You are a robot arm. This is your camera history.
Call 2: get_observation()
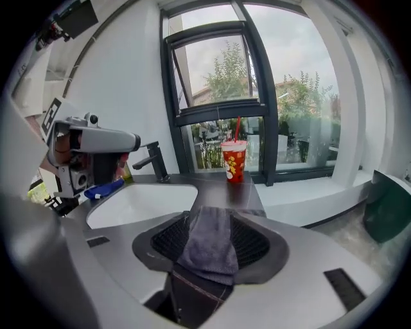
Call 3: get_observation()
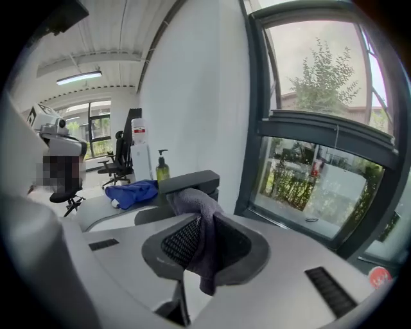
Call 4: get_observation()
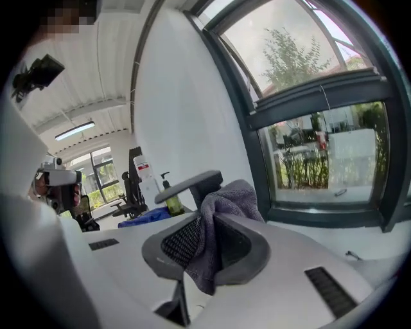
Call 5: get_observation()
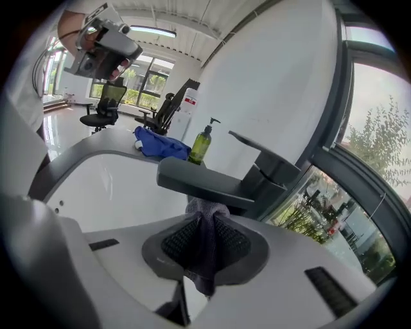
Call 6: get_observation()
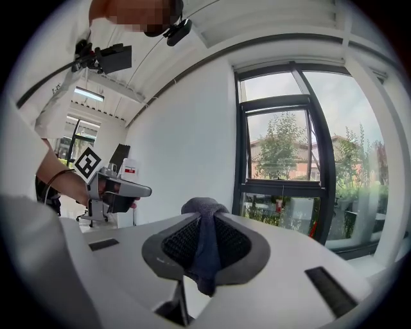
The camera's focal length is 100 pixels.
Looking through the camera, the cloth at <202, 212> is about 4.0 inches away.
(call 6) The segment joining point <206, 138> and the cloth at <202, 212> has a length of 28.8 inches.
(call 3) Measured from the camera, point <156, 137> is 38.9 inches away.
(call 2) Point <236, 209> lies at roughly 8.7 inches from the camera.
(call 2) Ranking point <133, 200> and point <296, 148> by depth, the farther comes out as point <296, 148>.
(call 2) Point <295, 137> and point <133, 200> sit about 48.7 inches from each other.
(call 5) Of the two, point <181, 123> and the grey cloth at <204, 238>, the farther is point <181, 123>.
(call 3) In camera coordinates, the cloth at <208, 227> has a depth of 3.9 inches.
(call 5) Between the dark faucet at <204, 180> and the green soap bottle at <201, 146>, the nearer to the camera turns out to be the dark faucet.
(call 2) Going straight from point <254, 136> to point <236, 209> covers 29.6 inches.
